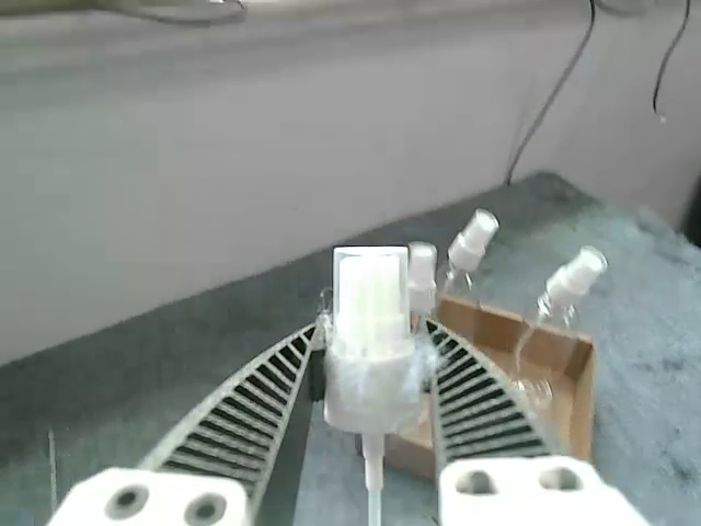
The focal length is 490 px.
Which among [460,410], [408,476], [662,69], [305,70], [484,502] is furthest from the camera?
[662,69]

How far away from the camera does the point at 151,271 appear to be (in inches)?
18.89

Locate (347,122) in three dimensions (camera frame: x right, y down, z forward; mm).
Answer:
(-3, -149, 527)

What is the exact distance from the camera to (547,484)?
0.252 ft

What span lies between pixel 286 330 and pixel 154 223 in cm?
15.8

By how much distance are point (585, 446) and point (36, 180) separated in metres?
0.459

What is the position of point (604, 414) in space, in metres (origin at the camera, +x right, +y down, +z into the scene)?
(0.208, 0.125, 0.407)

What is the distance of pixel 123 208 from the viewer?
17.10 inches

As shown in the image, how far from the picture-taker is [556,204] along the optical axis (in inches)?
26.77

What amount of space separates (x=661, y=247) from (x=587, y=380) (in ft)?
0.940

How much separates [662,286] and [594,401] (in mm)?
202

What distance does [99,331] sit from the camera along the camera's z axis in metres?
0.478

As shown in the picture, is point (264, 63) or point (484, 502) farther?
point (264, 63)

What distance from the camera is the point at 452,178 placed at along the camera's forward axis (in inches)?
26.63

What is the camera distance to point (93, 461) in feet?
1.216

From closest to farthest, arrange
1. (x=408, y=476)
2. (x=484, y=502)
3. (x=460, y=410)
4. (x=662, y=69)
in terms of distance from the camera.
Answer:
(x=484, y=502) → (x=460, y=410) → (x=408, y=476) → (x=662, y=69)

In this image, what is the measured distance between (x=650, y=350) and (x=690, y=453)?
0.110 meters

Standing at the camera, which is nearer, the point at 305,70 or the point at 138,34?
the point at 138,34

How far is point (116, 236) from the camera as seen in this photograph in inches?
17.45

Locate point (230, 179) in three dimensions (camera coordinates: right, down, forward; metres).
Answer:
(-0.116, -0.081, 0.480)

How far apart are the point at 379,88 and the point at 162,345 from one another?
0.341 meters

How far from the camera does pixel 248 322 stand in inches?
19.22
